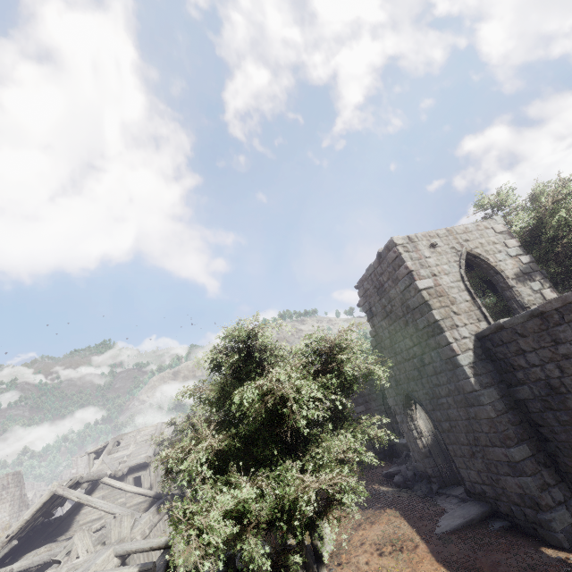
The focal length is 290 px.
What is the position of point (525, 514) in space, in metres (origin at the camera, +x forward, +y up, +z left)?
(8.52, -6.81, -7.15)

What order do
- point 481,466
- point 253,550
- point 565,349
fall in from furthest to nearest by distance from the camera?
point 481,466 → point 565,349 → point 253,550

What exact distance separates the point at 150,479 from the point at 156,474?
88cm

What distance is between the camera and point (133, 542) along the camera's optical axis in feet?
40.1

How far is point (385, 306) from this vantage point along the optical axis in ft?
43.1

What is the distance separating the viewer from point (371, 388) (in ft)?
64.2

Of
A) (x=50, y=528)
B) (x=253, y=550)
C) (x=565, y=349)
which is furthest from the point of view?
(x=50, y=528)

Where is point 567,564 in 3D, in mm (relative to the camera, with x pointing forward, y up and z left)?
(7094, -6905, -6972)

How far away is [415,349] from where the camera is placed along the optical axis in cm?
1180

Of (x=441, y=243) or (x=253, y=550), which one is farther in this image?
(x=441, y=243)

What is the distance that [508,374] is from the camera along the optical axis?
9344 mm

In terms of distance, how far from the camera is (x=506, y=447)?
8.69 meters

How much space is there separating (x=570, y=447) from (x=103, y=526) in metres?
25.8

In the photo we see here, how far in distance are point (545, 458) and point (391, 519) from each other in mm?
5380

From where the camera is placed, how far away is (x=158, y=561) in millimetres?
11281

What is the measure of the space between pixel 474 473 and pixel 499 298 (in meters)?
7.24

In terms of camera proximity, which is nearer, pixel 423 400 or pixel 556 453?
pixel 556 453

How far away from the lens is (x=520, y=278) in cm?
1177

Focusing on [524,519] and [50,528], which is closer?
[524,519]

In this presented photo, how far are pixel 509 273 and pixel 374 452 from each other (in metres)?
12.9

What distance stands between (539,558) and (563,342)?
5.60m

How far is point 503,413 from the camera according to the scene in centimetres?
905

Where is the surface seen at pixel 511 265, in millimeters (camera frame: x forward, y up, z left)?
(12016, 845, -9481)
